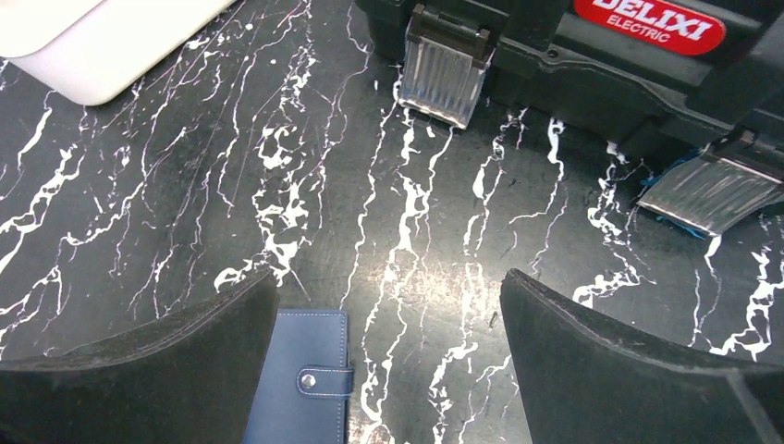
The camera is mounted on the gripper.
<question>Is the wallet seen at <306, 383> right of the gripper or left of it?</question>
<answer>Left.</answer>
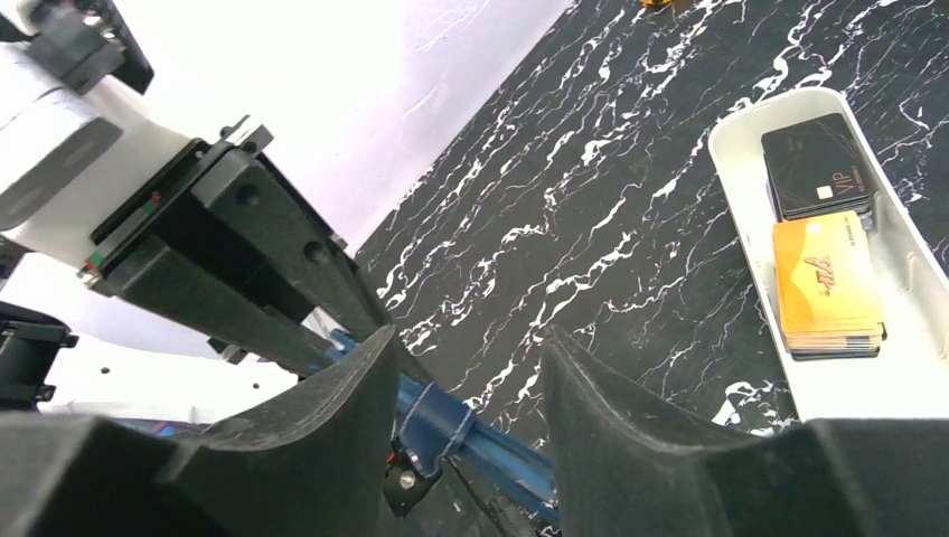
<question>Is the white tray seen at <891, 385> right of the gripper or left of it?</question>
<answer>Right.</answer>
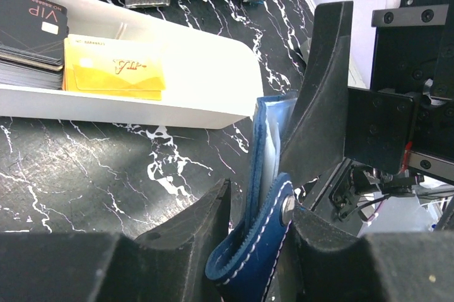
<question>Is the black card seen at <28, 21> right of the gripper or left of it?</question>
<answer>Left.</answer>
